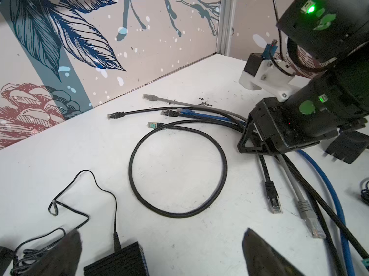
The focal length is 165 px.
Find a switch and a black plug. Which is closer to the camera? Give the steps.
Switch: pixel (115, 268), depth ≈ 18.2 cm
Black plug: pixel (273, 200), depth ≈ 22.8 cm
Comparison: 18.2 < 22.8
Answer: switch
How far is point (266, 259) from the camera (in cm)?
7.4
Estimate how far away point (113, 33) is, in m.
0.469
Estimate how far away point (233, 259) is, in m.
0.197
